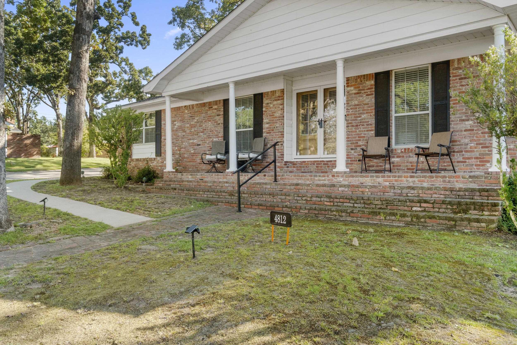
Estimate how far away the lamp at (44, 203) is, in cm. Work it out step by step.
Endpoints: (40, 199), (45, 214)
Real size ≈ 30.6 cm
Size in pixels = √((45 - 40)² + (214 - 199)²) = 16 px
Focal length ≈ 390 px
Distance = focal length · real size / size in pixels = 390 · 30.6 / 16 = 745.9 cm
